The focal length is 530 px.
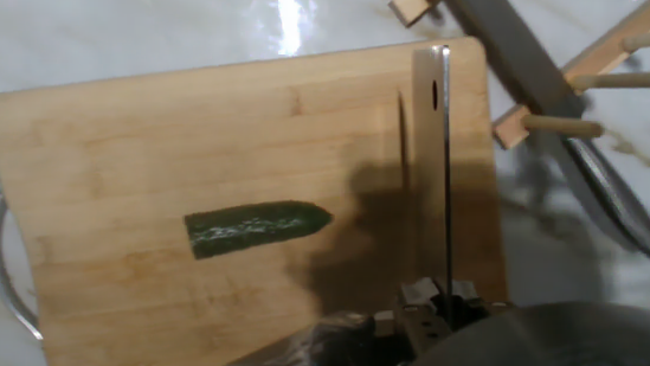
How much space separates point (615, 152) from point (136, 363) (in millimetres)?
379

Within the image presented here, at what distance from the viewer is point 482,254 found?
383mm

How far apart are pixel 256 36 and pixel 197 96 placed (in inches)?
2.32

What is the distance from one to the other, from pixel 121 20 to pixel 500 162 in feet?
0.927

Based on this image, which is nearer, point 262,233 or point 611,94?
point 262,233

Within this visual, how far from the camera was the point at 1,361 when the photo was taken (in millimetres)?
403

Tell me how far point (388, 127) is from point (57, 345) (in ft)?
0.909

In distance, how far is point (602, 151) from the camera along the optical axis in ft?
1.280

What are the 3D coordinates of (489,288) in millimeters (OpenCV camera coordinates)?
(119, 76, 387)

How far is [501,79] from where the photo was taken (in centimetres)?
37.7

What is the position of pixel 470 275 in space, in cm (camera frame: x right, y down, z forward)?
(10.5, 6.7, 38.5)

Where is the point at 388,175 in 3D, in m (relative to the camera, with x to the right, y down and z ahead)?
(0.045, -0.005, 0.371)

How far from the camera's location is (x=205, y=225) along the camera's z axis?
34.7 centimetres

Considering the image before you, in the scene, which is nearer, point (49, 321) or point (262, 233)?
point (262, 233)

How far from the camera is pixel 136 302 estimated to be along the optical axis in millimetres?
381

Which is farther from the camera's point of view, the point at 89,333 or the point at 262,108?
the point at 89,333

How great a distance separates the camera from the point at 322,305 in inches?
15.15

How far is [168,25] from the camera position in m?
0.368

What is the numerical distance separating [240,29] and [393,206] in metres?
0.162

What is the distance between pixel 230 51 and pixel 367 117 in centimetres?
10.5

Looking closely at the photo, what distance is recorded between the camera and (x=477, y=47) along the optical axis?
1.168ft
